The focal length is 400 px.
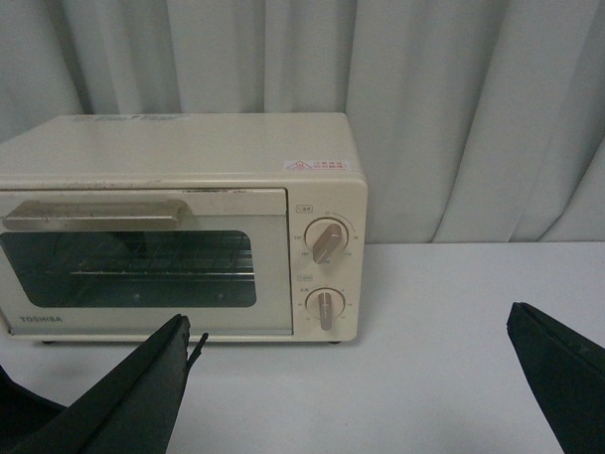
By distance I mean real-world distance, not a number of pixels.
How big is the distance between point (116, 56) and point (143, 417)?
1.511 ft

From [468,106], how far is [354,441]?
394 millimetres

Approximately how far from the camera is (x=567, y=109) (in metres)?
0.469

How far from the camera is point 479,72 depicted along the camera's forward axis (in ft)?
1.505

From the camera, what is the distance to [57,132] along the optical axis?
1.374ft

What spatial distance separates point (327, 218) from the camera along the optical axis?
31.9 cm

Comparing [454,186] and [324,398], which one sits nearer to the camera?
[324,398]

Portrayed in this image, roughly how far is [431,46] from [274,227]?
28.3cm

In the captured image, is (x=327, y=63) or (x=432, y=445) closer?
(x=432, y=445)

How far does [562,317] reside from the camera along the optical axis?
1.524ft

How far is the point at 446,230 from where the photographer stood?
0.578 m

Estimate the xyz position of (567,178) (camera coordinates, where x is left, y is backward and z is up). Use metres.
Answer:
(-0.355, -0.525, 0.065)

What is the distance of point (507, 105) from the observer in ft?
1.485

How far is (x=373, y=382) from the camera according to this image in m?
0.385

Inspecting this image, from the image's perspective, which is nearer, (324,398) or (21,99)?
(324,398)

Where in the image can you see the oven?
(173, 155)

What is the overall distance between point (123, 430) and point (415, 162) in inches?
19.59

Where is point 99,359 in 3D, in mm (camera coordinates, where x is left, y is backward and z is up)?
(213, -411, -139)
